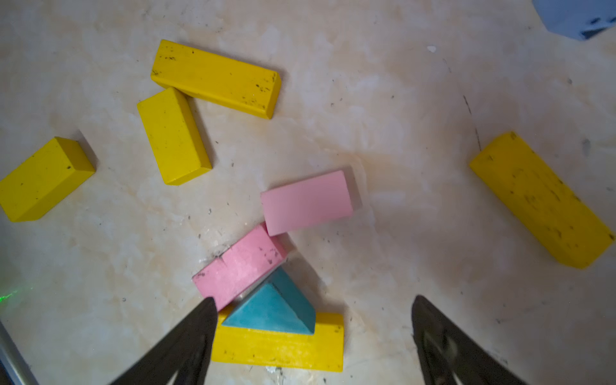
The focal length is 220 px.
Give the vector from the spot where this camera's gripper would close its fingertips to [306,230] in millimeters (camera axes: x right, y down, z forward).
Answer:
(-2, -22, 68)

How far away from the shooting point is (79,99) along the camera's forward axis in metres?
0.176

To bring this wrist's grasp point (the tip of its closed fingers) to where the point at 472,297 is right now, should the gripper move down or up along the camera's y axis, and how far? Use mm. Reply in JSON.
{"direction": "down", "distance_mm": 21}

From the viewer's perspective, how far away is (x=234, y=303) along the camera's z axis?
0.159 metres

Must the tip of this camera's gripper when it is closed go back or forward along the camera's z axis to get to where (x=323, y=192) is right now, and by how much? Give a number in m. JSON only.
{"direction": "forward", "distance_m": 0.057}

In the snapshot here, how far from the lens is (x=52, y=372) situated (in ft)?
0.542

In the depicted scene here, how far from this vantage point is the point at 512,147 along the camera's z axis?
146 millimetres

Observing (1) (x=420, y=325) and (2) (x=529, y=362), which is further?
(2) (x=529, y=362)

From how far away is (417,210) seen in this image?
160 millimetres

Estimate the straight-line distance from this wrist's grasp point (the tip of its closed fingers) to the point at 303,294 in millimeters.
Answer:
70

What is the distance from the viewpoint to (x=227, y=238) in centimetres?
16.6

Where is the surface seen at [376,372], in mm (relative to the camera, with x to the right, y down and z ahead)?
(49, 123, 156)

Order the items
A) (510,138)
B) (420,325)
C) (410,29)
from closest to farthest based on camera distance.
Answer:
(420,325), (510,138), (410,29)

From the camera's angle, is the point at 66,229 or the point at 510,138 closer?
the point at 510,138

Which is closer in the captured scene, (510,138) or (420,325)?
(420,325)

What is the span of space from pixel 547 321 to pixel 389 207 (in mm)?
132

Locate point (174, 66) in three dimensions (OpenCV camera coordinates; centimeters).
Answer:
(-9.7, -8.4, 15.7)

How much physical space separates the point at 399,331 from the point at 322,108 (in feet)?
0.538

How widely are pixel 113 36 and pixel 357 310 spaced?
0.281 metres

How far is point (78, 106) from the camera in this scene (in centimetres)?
17.5

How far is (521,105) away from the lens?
0.161m

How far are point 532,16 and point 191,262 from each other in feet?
1.029

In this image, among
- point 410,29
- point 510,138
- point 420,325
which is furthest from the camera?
point 410,29

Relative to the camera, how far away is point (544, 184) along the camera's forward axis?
0.144 metres

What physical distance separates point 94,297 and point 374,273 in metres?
0.216

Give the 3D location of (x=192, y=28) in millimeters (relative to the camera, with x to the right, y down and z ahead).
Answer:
(-94, -122, 174)

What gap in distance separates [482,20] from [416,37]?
0.169 feet
